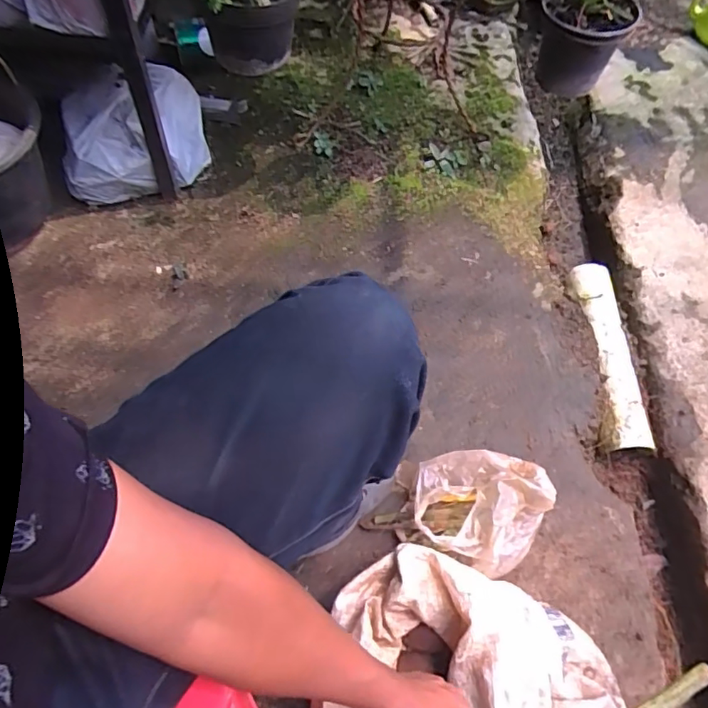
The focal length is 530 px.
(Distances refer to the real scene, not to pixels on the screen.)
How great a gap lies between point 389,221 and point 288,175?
0.234 metres

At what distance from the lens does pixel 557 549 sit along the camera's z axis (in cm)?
79.3

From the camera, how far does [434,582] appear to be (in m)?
0.654

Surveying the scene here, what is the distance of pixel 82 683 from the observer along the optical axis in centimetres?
37.7

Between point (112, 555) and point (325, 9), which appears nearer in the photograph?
point (112, 555)

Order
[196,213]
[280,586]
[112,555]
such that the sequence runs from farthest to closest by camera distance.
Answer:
[196,213] > [280,586] > [112,555]

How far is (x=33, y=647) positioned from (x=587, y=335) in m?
0.956

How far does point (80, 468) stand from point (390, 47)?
1.352 m

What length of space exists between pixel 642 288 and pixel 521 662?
0.753 metres

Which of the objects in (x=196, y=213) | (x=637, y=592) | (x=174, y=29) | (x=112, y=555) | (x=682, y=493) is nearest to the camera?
(x=112, y=555)

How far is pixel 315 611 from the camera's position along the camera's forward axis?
41.9 cm

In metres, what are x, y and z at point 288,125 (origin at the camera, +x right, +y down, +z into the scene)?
(-0.142, -0.499, 1.161)

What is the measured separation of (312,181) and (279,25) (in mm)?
326

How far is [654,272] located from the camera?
106.7 centimetres

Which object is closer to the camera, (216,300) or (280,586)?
(280,586)

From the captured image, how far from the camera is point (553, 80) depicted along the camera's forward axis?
1041 mm

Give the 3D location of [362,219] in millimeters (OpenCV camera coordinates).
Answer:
(17, -273, 1079)

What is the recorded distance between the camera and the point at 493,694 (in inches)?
23.14

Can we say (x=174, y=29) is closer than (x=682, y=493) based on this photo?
No

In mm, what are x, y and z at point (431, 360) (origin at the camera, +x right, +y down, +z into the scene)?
(137, 12, 936)

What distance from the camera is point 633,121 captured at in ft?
4.261

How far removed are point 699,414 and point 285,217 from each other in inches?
32.98

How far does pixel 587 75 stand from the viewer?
988mm
